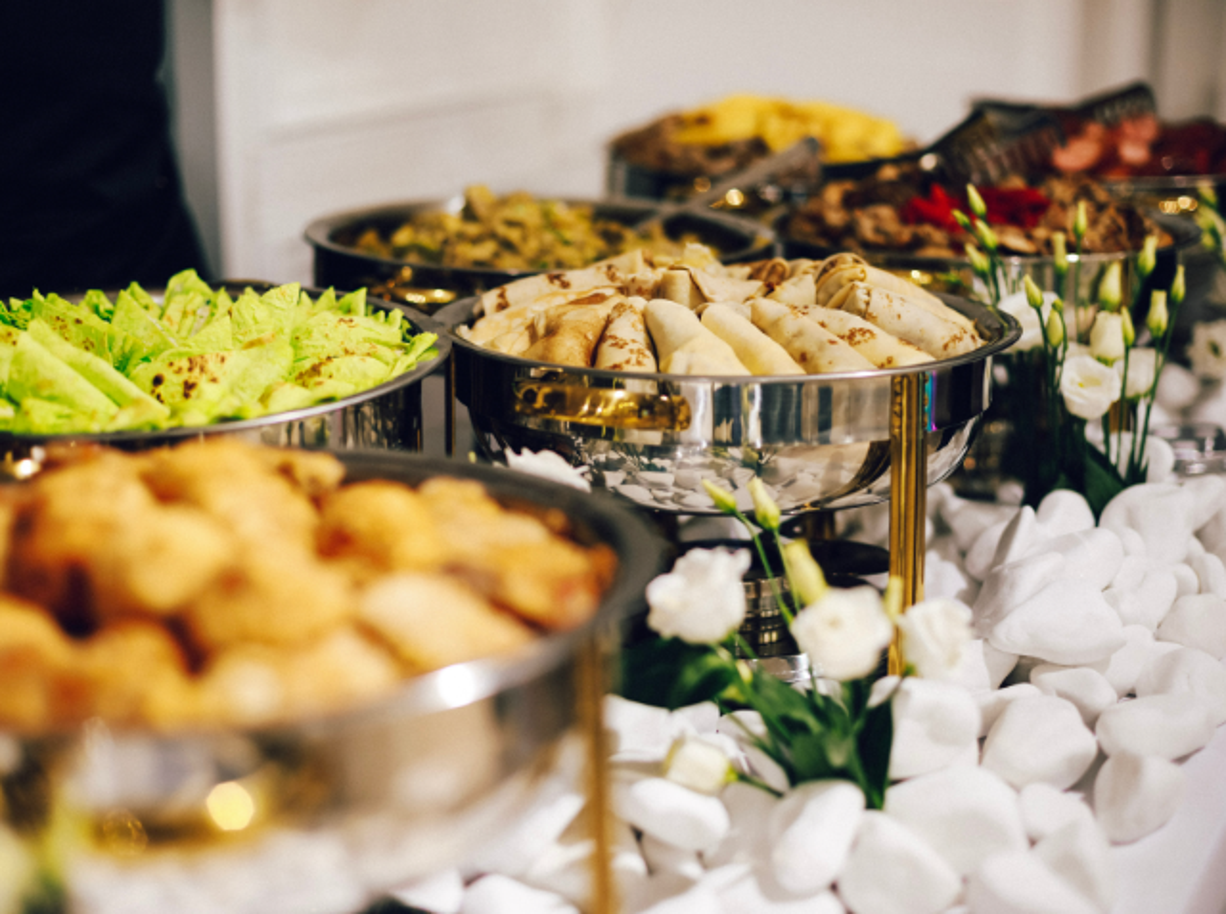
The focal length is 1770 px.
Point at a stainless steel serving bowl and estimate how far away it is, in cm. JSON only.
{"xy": [726, 422], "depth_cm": 106.2}
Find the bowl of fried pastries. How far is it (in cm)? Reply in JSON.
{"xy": [721, 374], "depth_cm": 108.6}
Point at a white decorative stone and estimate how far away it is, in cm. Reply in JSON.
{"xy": [960, 815], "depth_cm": 94.3}
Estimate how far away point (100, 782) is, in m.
0.704
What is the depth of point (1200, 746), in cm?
106.5
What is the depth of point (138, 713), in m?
0.716
